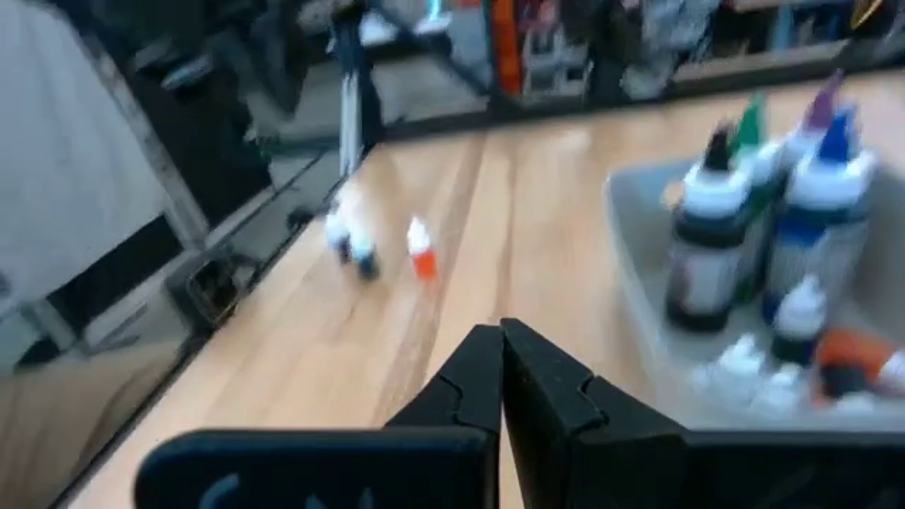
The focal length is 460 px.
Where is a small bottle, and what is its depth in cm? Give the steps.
Location: (422, 253)
Edge pixels: (411, 220), (431, 279)
Size in the image = sqrt((431 - 411)^2 + (279 - 220)^2) = 62 px
Real size ≈ 5.0 cm
Depth = focal length * real size / size in the image = 460 * 5.0 / 62 = 37.1 cm
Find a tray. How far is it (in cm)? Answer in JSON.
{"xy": [627, 198], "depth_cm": 29.8}
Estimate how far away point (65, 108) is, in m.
1.851
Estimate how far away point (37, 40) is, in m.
1.759
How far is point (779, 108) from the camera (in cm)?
55.0
